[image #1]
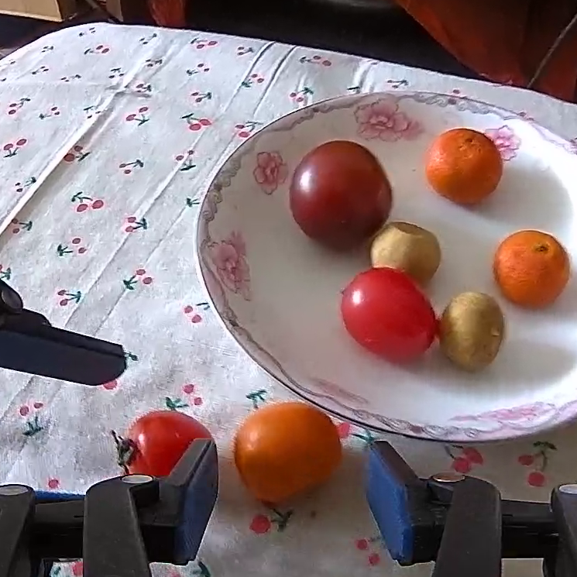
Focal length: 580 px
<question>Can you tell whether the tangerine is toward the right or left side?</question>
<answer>right</answer>
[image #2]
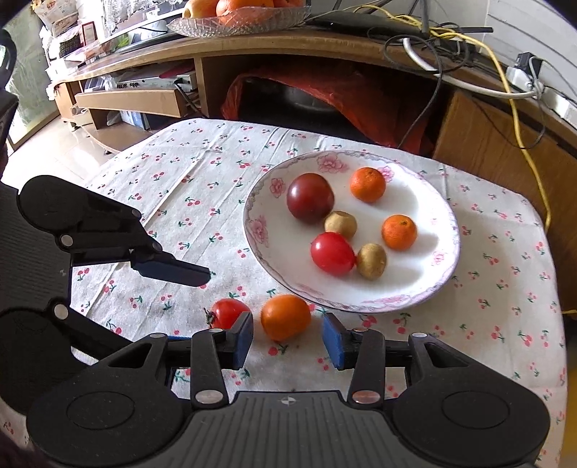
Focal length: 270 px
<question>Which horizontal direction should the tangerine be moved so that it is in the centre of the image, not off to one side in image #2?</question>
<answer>left</answer>
